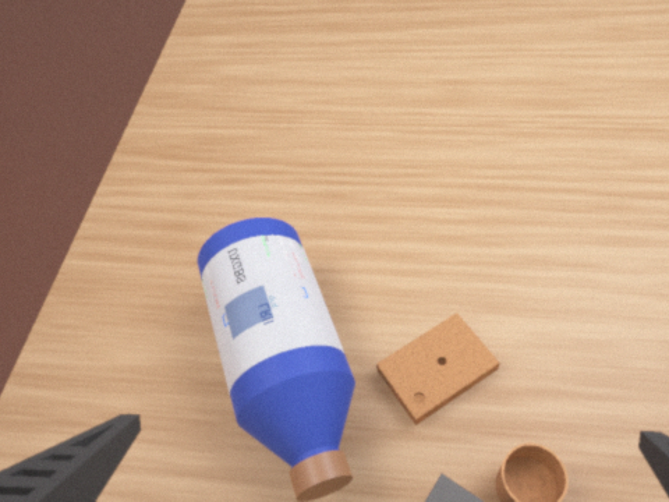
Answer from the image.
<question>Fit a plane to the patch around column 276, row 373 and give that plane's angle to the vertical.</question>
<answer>84°</answer>
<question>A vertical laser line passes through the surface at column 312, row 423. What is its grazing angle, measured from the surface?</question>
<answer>53°</answer>
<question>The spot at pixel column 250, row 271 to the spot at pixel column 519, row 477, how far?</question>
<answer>0.186 m</answer>
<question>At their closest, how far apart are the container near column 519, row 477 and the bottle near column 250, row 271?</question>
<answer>0.075 m</answer>
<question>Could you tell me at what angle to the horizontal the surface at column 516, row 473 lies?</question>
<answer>0°</answer>
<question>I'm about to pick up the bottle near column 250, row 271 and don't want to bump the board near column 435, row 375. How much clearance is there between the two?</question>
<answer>0.022 m</answer>
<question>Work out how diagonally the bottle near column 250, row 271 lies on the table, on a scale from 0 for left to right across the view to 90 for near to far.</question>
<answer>71°</answer>
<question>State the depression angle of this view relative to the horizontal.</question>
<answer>55°</answer>
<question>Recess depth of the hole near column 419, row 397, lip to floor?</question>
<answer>0.003 m</answer>
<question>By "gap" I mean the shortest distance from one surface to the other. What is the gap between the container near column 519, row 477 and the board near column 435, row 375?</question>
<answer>0.044 m</answer>
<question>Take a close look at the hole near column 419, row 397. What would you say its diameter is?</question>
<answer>0.007 m</answer>
